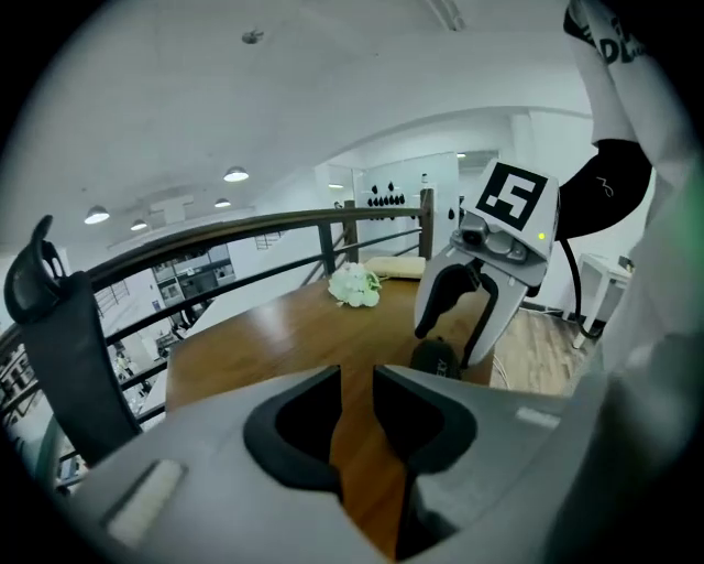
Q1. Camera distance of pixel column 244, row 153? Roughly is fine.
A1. The depth is 2.8 metres.

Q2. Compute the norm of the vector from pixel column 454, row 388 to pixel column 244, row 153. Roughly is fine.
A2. My estimate is 4.7 metres.

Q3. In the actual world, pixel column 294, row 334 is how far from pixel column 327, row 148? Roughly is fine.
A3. ~3.0 metres

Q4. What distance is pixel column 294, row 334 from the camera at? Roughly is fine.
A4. Pixel column 294, row 334 sits about 0.3 metres away.

